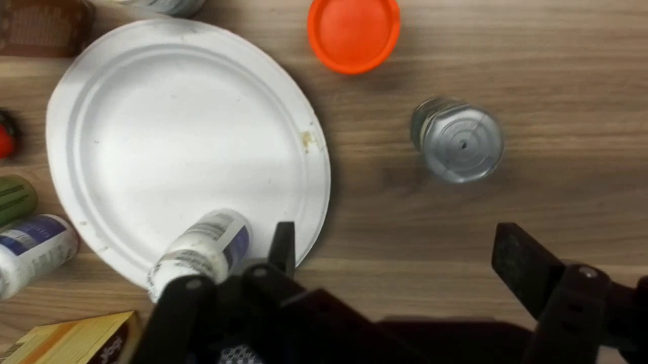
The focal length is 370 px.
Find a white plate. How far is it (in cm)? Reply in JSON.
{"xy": [185, 135], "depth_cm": 28.8}
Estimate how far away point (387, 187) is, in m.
0.28
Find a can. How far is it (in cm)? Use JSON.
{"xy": [457, 137], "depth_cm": 20.5}
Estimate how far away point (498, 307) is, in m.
0.31
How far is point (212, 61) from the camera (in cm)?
25.6
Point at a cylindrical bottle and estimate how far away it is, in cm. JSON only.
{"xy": [39, 243], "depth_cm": 29.2}
